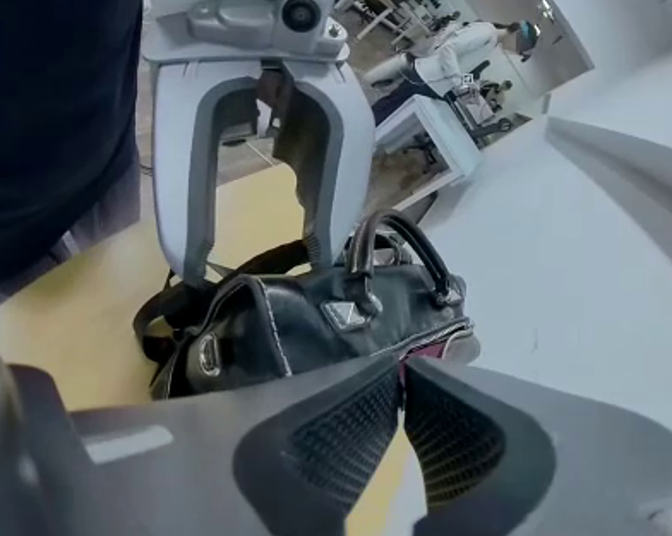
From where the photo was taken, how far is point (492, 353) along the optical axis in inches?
20.90

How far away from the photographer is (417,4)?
298.1cm

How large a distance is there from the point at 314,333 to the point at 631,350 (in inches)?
21.14

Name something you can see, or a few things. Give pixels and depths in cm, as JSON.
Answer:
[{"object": "bag", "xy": [283, 317], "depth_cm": 12.8}]

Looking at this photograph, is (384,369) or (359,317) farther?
(359,317)

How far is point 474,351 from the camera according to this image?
222mm

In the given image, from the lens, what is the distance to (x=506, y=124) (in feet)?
5.52

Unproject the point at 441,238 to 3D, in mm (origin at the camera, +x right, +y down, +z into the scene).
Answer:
(599, -161, 1382)

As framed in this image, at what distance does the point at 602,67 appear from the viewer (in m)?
0.87

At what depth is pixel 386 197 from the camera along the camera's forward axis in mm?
1940

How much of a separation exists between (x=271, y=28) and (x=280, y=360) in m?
0.16

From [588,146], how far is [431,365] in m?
1.62

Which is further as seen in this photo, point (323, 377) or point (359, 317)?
point (359, 317)

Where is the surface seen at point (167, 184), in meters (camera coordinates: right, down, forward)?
(-0.069, -0.031, 0.096)

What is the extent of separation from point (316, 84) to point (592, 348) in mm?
591

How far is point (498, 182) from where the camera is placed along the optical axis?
145.9 centimetres

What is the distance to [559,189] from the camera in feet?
2.71

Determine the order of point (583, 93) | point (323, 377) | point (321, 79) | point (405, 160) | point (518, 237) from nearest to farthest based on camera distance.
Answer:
point (323, 377) < point (321, 79) < point (518, 237) < point (583, 93) < point (405, 160)
